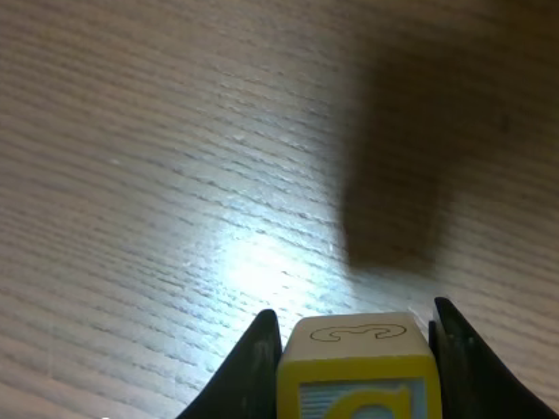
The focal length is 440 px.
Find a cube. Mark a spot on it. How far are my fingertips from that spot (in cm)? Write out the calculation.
Where the fingertips would meet: at (343, 345), depth ≈ 9.5 cm
Cube: at (356, 370), depth ≈ 7.6 cm
Ahead = object depth - fingertip depth = 7.6 - 9.5 = -1.9 cm
Right of the fingertips ≈ 0.2 cm
Down from the fingertips ≈ -0.2 cm
Total distance = √(ahead² + right² + down²) = √((-1.9)² + 0.2² + (-0.2)²) = 1.9 cm
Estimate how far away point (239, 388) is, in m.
0.064
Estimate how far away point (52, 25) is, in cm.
12.8
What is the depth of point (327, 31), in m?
0.124
